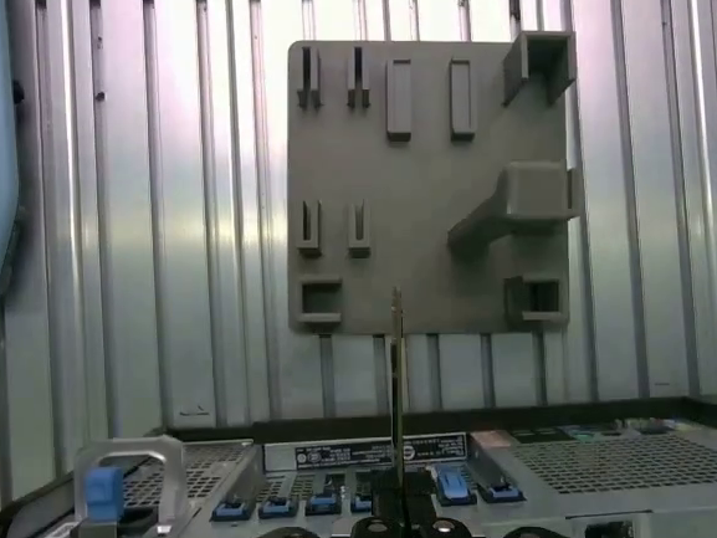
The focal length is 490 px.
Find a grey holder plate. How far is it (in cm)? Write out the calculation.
Position in the image: (409, 148)
Opposite edges: (432, 43), (435, 332)
Size in pixels = √((435 − 432)² + (332 − 43)²) = 289 px
Actual size ≈ 21.5 cm
Distance from the camera = focal length × actual size / size in pixels = 490 × 21.5 / 289 = 36.5 cm
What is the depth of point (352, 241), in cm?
33.6
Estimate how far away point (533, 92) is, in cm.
36.7
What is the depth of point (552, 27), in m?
0.377
